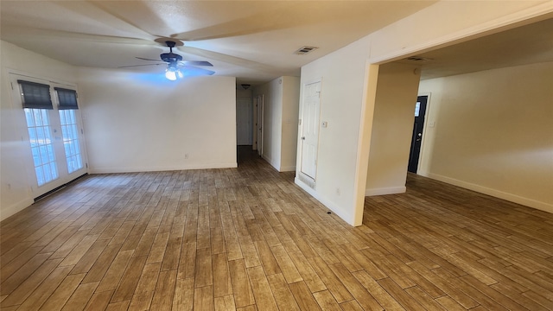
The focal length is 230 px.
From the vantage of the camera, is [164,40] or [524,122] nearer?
[164,40]

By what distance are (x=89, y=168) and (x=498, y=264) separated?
7.37 metres

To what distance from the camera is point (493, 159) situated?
4414 mm

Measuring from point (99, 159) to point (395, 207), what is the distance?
638cm

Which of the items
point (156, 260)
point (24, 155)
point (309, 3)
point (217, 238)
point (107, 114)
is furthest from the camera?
point (107, 114)

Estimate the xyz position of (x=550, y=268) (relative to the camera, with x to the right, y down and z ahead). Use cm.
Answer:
(278, 114, 232)

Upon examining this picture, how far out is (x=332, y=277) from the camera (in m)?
2.16

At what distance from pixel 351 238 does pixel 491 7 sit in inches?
97.1

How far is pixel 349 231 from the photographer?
9.81 ft

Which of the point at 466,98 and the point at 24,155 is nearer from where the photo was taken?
the point at 24,155

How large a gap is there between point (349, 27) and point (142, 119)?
16.7 ft

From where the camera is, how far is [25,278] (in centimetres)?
207

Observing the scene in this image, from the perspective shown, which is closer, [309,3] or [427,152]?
[309,3]

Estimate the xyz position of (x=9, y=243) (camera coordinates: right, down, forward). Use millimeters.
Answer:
(-3008, 987, 2574)

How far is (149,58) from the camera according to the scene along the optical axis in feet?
12.6

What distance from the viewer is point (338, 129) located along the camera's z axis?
3.45m

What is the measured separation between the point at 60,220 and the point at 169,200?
4.49 feet

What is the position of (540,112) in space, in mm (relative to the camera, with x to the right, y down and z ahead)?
(4418, -716, 3830)

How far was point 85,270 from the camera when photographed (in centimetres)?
219

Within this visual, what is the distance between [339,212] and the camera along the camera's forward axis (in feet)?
11.3

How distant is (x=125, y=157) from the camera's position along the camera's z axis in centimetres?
555

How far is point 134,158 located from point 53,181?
161 cm

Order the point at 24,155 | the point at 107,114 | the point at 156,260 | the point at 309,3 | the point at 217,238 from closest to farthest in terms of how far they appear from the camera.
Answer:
the point at 309,3 → the point at 156,260 → the point at 217,238 → the point at 24,155 → the point at 107,114
